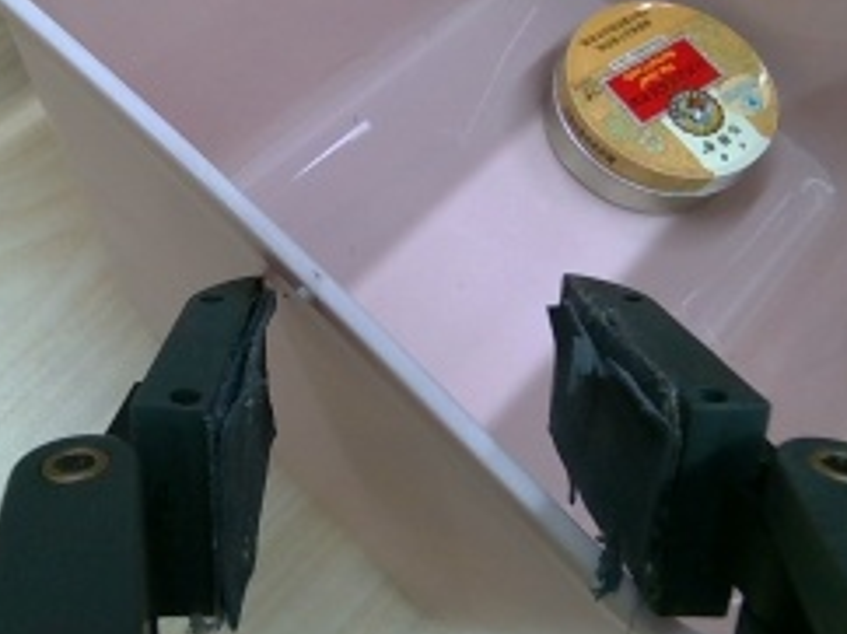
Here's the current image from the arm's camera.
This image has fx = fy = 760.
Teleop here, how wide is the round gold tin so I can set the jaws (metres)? 0.065
